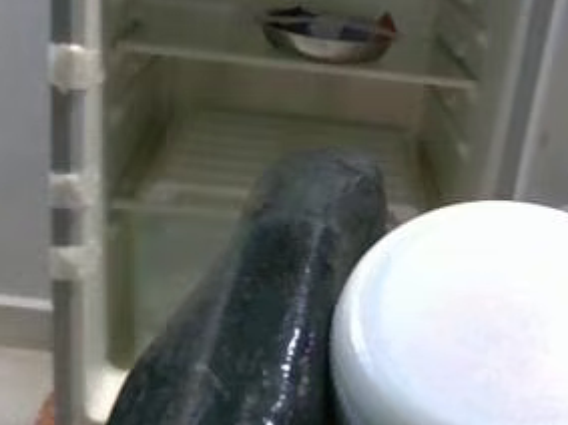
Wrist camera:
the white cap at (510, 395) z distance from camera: 0.060m
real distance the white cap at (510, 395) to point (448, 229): 0.017m
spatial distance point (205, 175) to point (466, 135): 0.298m
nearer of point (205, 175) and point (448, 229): point (448, 229)
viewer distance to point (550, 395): 0.059m
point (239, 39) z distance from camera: 0.859m
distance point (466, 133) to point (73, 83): 0.411m
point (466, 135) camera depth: 0.886m
